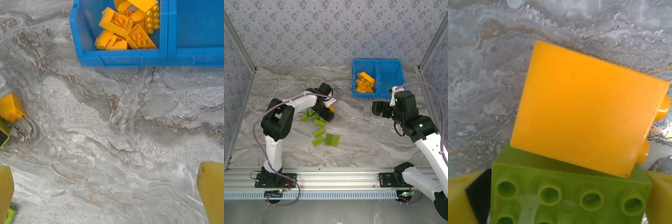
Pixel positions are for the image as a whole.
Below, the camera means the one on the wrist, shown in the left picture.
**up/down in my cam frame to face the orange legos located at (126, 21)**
up

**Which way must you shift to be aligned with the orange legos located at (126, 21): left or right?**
right

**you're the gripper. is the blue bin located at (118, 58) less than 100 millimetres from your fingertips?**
no

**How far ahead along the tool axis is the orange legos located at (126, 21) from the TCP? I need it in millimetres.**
352 millimetres

